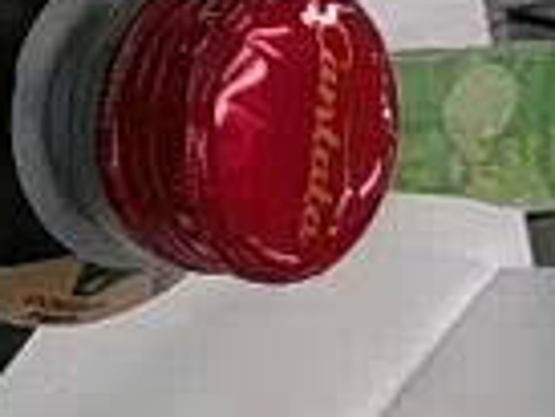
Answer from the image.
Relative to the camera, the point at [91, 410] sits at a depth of 281 mm.
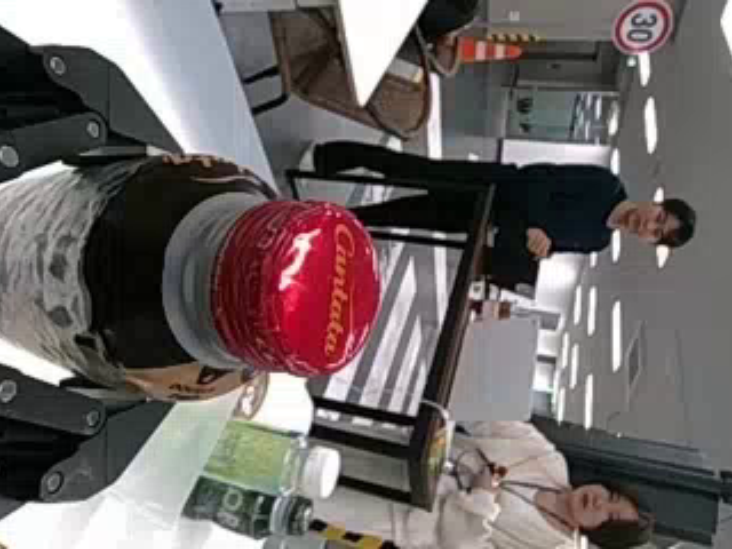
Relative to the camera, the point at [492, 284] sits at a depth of 1987 mm.
